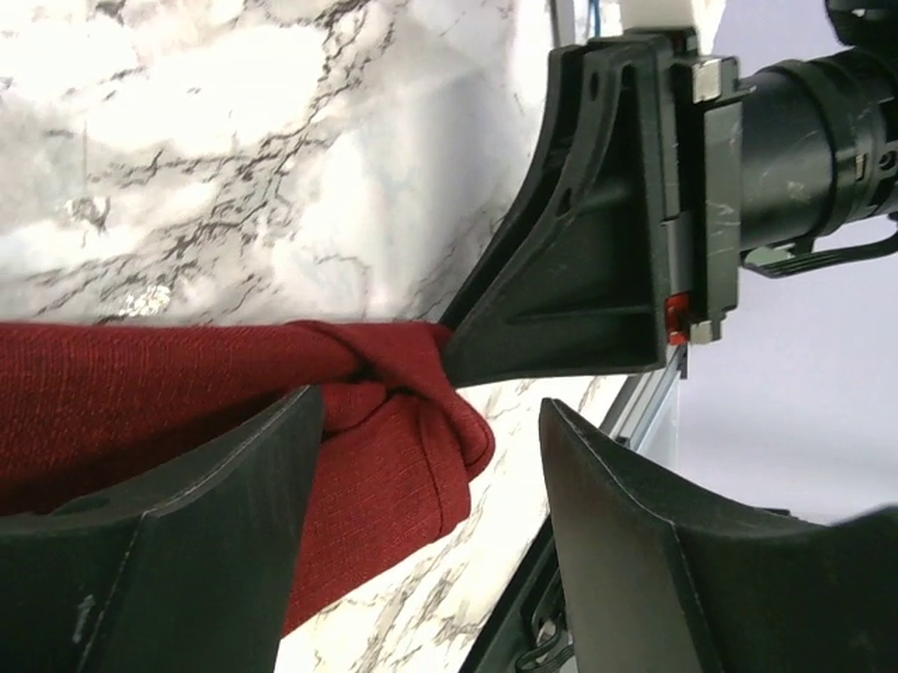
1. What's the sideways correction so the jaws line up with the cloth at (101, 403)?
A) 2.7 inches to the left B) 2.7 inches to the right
A
